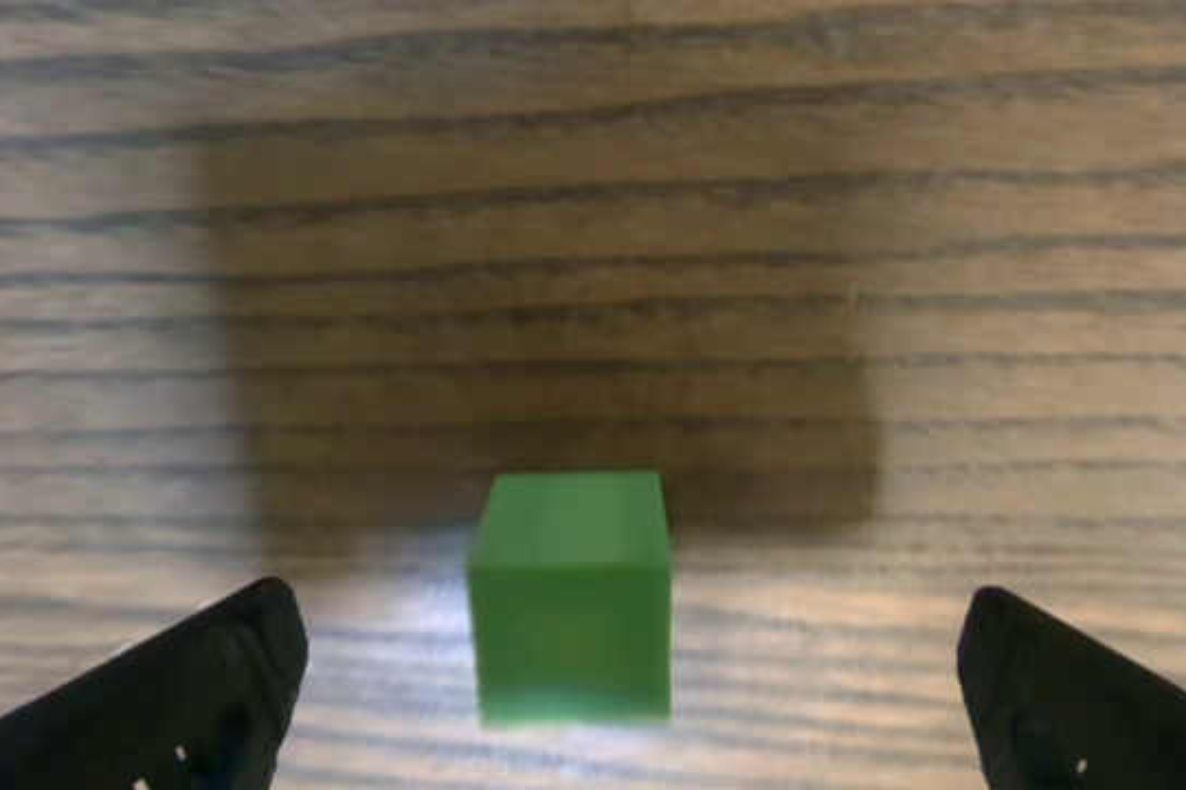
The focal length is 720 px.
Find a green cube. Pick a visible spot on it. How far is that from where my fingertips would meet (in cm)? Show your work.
Where the fingertips would meet: pixel (629, 623), depth ~ 9.9 cm
Green cube: pixel (567, 593), depth ~ 9.4 cm
Ahead = object depth - fingertip depth = 9.4 - 9.9 = -0.5 cm
Right of the fingertips ~ -0.8 cm
Down from the fingertips ~ -0.6 cm
Distance = sqrt(ahead**2 + right**2 + down**2) = sqrt((-0.5)**2 + (-0.8)**2 + (-0.6)**2) = 1.1 cm
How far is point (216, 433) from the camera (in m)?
0.114
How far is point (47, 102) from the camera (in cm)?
9.8
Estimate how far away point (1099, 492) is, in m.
0.122
